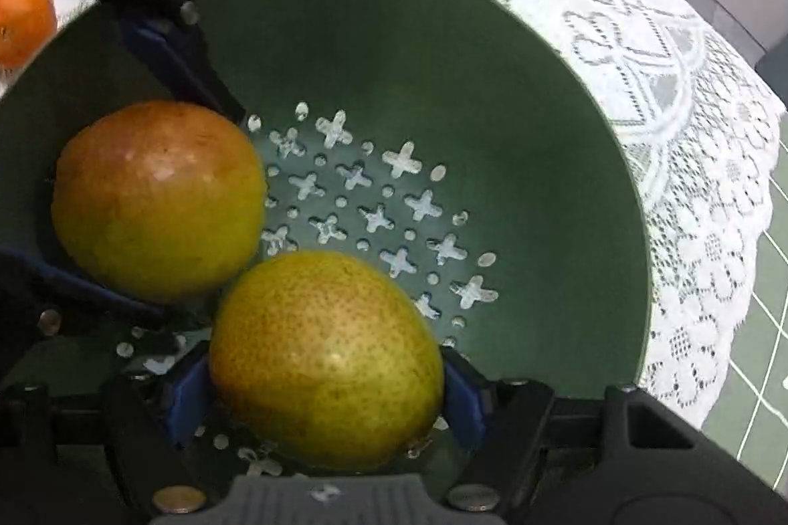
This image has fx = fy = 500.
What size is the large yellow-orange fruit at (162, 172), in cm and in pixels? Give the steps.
True span ≈ 5.8 cm
Endpoints: (146, 299), (172, 102)
Span in the image = √((172 − 146)² + (299 − 102)²) = 199 px
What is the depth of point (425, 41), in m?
0.17
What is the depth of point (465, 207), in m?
0.20
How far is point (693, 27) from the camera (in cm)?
28.0
